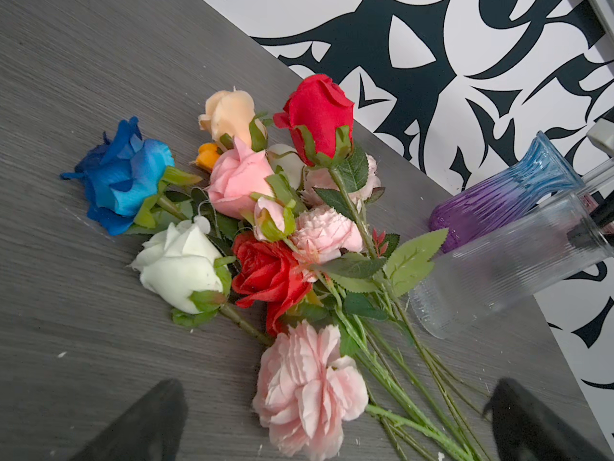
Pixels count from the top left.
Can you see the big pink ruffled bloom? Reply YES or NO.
YES
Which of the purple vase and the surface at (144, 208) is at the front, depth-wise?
That's the surface at (144, 208).
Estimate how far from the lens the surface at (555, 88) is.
Around 24 inches.
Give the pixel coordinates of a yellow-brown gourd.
I can't find the yellow-brown gourd in this picture.
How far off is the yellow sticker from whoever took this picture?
I can't see the yellow sticker here.
